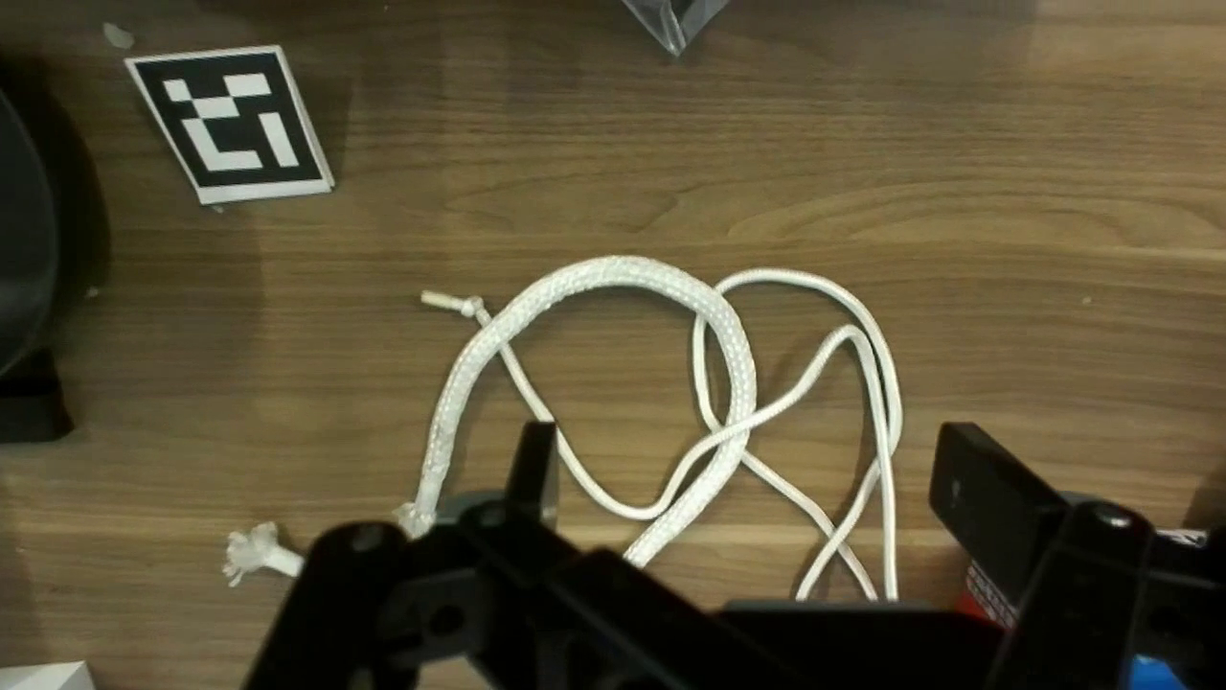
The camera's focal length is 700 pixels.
The estimated depth of the printed marker from the camera is twelve inches.
